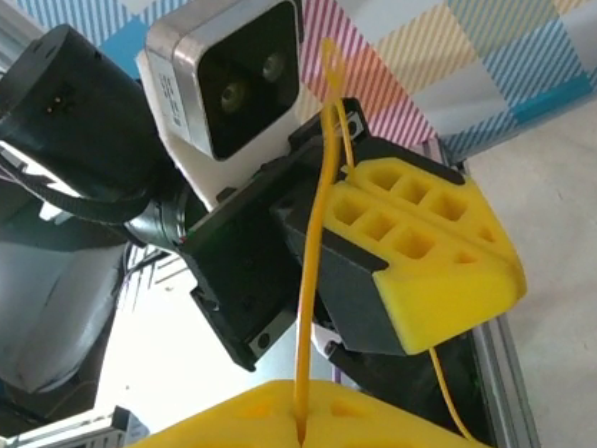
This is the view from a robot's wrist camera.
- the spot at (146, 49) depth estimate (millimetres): 163
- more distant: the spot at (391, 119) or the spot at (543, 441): spot at (391, 119)
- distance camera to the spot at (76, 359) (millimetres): 1375
